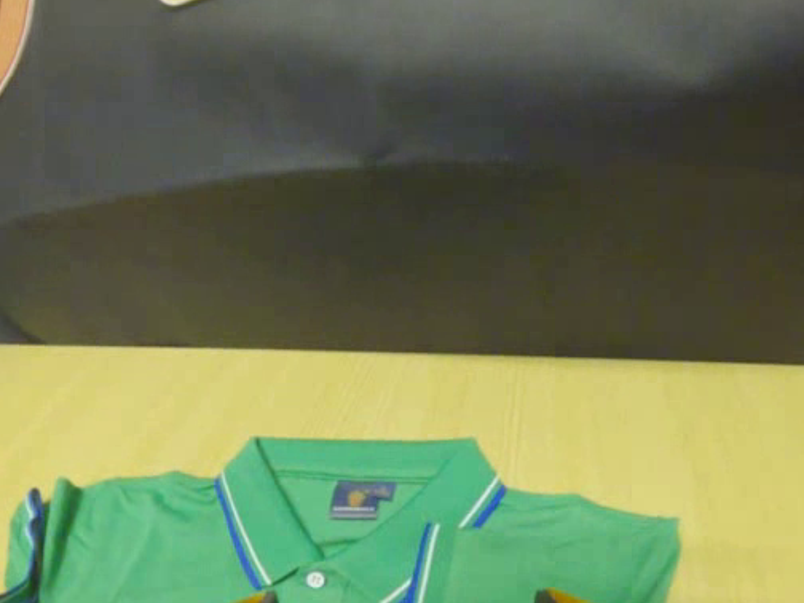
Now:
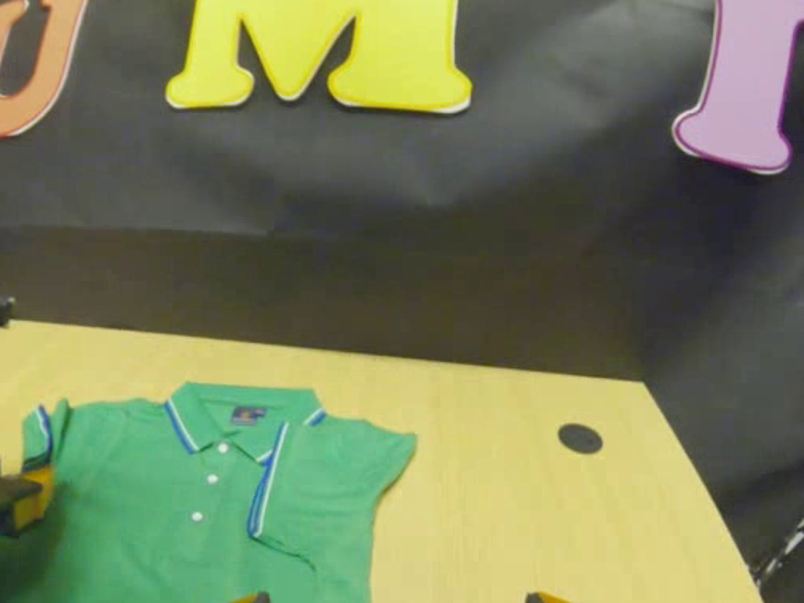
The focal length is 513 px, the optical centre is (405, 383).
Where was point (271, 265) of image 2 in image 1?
[381, 224]
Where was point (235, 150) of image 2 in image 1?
[280, 38]
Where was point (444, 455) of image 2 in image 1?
[726, 566]
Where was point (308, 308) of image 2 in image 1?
[456, 295]
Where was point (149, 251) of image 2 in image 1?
[177, 227]
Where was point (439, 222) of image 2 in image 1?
[682, 123]
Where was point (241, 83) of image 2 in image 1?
out of view
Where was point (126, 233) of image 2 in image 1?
[139, 205]
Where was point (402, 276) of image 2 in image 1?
[622, 228]
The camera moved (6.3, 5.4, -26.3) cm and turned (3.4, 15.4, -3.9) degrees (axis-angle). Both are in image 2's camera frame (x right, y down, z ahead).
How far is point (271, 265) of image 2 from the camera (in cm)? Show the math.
Match in image 1: (381, 224)
Lens distortion: too large to triangulate
Estimated depth: about 57.6 cm
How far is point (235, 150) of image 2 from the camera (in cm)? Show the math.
Match in image 1: (280, 38)
Lens distortion: too large to triangulate
Estimated depth: about 49.0 cm
